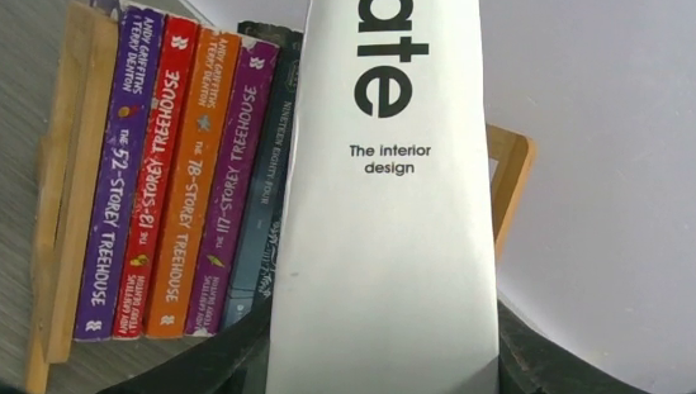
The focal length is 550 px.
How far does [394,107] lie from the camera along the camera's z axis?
0.359 feet

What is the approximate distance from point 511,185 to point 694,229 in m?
0.265

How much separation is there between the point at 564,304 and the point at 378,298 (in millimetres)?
708

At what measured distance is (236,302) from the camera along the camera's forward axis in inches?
14.49

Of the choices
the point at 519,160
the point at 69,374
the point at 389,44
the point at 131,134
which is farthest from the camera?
the point at 519,160

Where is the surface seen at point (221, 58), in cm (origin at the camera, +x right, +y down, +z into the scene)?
(-7.1, -7.8, 32.2)

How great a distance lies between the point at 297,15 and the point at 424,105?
56.2 centimetres

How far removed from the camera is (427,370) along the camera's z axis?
0.093 metres

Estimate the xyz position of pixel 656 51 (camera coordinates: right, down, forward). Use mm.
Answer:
(287, -136, 493)

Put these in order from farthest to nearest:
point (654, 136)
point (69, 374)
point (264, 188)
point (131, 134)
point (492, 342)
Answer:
point (654, 136), point (69, 374), point (264, 188), point (131, 134), point (492, 342)

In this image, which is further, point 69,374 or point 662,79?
point 662,79

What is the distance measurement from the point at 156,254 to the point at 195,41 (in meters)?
0.128

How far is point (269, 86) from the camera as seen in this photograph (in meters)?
0.341

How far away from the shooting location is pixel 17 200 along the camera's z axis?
0.463m

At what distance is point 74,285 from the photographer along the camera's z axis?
1.044 feet

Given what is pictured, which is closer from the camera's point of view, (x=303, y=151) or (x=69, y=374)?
(x=303, y=151)

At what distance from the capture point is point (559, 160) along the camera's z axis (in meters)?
0.603

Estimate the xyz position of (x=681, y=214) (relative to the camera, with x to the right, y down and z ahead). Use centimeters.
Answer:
(37.0, 1.9, 57.7)

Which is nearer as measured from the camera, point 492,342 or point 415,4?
point 492,342

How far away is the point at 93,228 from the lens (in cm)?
31.5

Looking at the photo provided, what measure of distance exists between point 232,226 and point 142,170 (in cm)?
6.6

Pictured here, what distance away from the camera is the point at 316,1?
12.2 centimetres

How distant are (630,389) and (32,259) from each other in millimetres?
461
